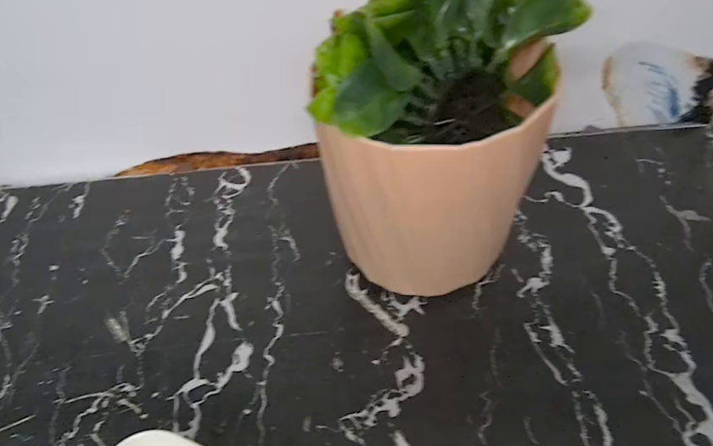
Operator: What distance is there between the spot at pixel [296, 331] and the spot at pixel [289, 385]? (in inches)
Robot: roughly 1.5 in
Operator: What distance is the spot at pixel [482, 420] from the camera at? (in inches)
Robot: roughly 12.2 in
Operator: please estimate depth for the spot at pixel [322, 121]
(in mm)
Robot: roughly 294 mm
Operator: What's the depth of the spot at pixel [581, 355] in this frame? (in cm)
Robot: roughly 33.6 cm
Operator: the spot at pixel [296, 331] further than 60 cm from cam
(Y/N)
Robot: N
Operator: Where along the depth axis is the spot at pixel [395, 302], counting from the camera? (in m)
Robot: roughly 0.372 m
